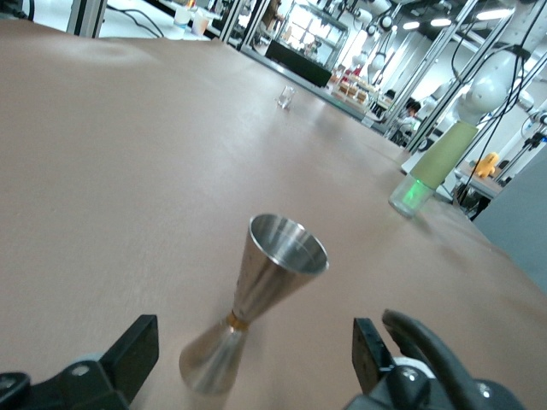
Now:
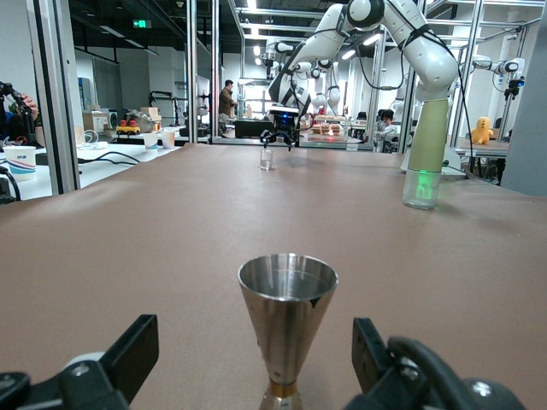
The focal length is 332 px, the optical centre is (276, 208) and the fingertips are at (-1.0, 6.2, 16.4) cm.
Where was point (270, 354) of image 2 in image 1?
[246, 297]
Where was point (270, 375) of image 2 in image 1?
[235, 310]
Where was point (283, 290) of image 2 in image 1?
[277, 251]
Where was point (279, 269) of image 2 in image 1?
[282, 231]
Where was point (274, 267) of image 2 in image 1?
[280, 229]
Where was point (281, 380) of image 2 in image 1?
[241, 317]
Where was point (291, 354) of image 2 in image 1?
[261, 303]
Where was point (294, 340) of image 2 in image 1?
[269, 294]
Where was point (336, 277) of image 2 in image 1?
[326, 264]
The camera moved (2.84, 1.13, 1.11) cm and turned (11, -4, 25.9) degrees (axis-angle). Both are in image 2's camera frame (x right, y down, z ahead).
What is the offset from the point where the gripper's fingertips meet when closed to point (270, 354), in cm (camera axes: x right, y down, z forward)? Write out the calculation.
In image 1: (246, 297)
Lens distortion: small
With the camera's turn undone = (246, 297) rotated by (-11, 4, -25.9) degrees = (327, 367)
Disparity in x = 327 - 270 = 57 px
Pixels from centre = 327 - 276 = 51 px
Depth = (focal length * move right - pixels from centre * move ahead) / disparity = (332 * 2.84 - 51 * 1.11) / 57 = (942.88 - 56.61) / 57 = 886.27 / 57 = 15.5 cm
Right of the camera = (x - centre x) * depth / focal length = (270 - 276) * 15.5 / 332 = -0.3 cm
Down from the camera = (y - centre y) * depth / focal length = (354 - 208) * 15.5 / 332 = 6.8 cm
Offset = (right, down, depth) - fingertips = (-0.3, 6.8, 15.5) - (-1.0, 6.2, 16.4) = (0.7, 0.6, -0.9) cm
Would closing now pinch that exact spot? yes
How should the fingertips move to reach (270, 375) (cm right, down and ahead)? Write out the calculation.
In image 1: (235, 310)
Lens distortion: small
With the camera's turn undone = (235, 310) rotated by (-11, 4, -25.9) degrees = (323, 386)
Disparity in x = 323 - 270 = 53 px
Pixels from centre = 323 - 276 = 47 px
Depth = (focal length * move right - pixels from centre * move ahead) / disparity = (332 * 2.84 - 47 * 1.11) / 53 = (942.88 - 52.17) / 53 = 890.71 / 53 = 16.8 cm
Right of the camera = (x - centre x) * depth / focal length = (270 - 276) * 16.8 / 332 = -0.3 cm
Down from the camera = (y - centre y) * depth / focal length = (375 - 208) * 16.8 / 332 = 8.5 cm
Offset = (right, down, depth) - fingertips = (-0.3, 8.5, 16.8) - (-1.0, 6.2, 16.4) = (0.7, 2.3, 0.4) cm
Would closing now pinch that exact spot? no
